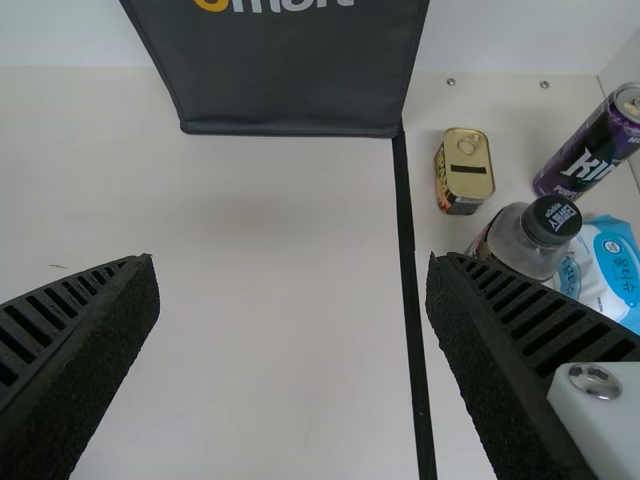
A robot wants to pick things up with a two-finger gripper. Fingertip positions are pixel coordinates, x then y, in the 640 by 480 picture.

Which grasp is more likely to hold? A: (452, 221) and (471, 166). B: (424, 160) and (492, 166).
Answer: B

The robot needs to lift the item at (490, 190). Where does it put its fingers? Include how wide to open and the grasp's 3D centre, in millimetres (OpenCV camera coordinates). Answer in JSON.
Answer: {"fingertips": [[428, 168], [492, 200]], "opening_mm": 88, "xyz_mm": [176, -70, 497]}

